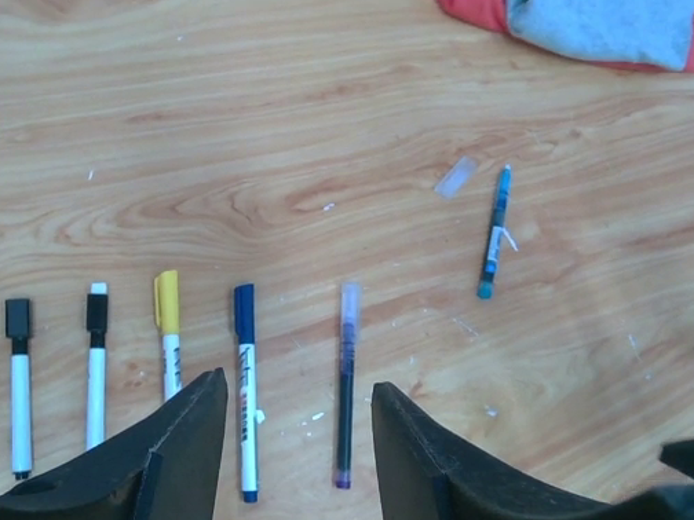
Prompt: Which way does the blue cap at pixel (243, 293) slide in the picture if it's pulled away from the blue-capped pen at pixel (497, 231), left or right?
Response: Left.

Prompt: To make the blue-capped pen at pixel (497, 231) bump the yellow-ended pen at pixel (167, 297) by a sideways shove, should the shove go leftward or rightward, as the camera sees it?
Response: Leftward.

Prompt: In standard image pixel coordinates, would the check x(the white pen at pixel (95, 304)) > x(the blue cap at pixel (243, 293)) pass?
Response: No.

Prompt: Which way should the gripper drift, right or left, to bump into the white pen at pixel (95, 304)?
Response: Left.

